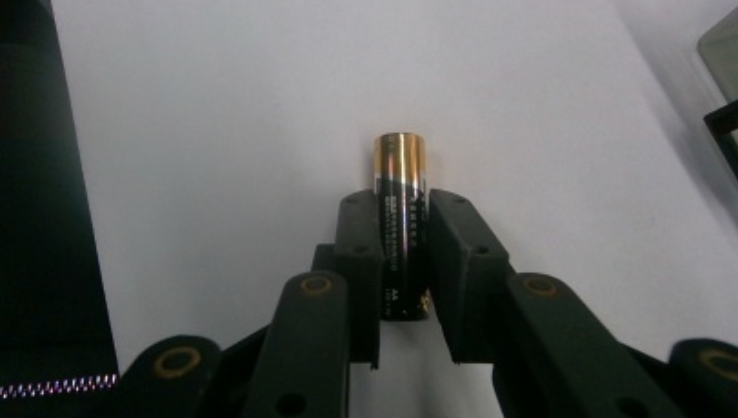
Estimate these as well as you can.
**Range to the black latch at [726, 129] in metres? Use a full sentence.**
Along the camera's viewing axis, the black latch at [726, 129] is 0.107 m out.

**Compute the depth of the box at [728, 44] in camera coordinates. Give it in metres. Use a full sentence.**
Looking through the camera, the box at [728, 44] is about 0.112 m away.

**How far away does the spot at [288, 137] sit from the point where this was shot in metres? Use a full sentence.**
The range from the camera to the spot at [288, 137] is 0.119 m.

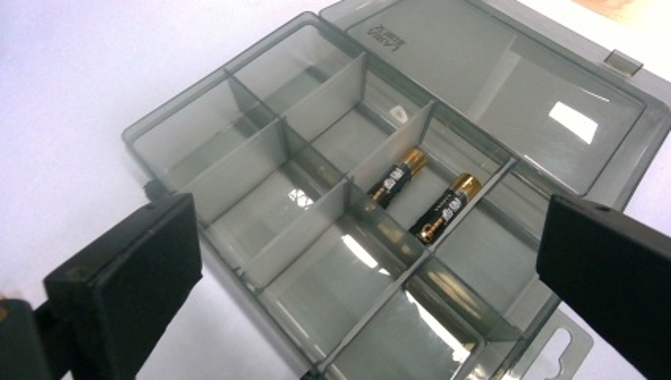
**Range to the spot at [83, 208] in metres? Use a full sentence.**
Along the camera's viewing axis, the spot at [83, 208] is 0.198 m out.

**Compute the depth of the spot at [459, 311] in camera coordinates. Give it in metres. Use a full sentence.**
Looking through the camera, the spot at [459, 311] is about 0.162 m away.

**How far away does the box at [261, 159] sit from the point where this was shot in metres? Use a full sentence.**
The range from the camera to the box at [261, 159] is 0.185 m.

